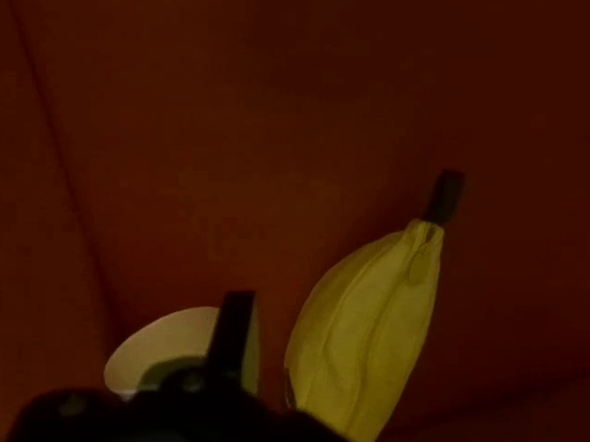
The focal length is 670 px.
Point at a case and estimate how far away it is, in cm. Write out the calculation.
Location: (361, 334)
Opposite edges: (327, 272), (430, 320)
Size in the image = sqrt((430 - 327)**2 + (320 - 272)**2) = 114 px
Physical size ~ 7.8 cm
Distance = focal length * physical size / size in the image = 670 * 7.8 / 114 = 45.8 cm
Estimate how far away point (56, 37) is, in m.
0.444
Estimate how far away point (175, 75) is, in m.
0.457
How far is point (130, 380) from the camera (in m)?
0.429
